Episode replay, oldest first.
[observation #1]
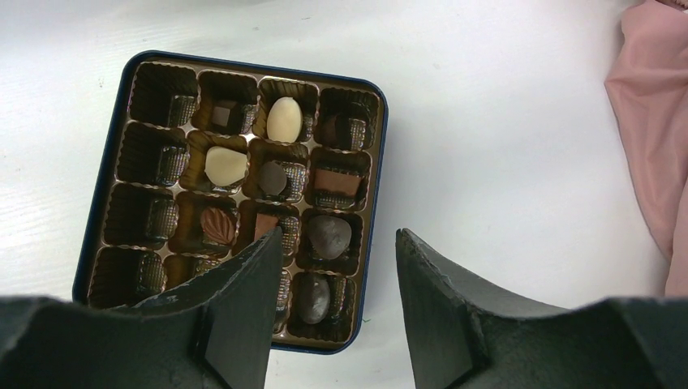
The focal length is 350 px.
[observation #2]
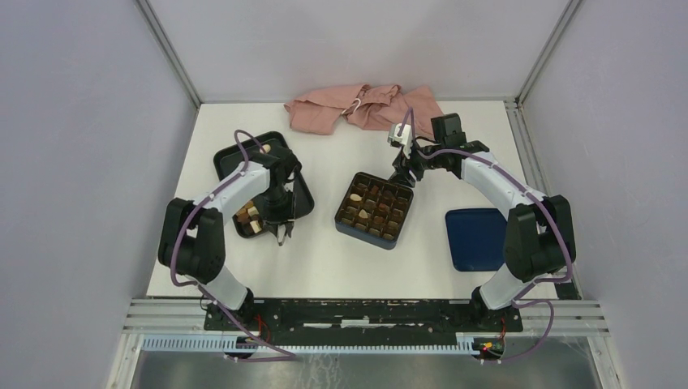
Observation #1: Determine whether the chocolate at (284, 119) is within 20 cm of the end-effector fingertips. Yes
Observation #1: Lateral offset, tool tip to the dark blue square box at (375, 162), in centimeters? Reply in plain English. Centering the tool tip on the dark blue square box at (375, 162) calls for a sideways translation of 2.4 cm right.
